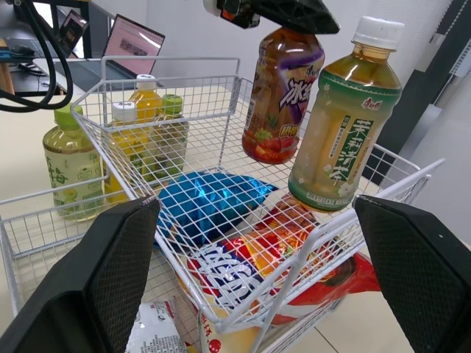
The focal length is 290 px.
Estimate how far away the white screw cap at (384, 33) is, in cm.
18.5
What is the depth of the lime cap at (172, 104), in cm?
40.6
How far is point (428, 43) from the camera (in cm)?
63.3
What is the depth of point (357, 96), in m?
0.193
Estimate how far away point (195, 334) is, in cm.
28.2
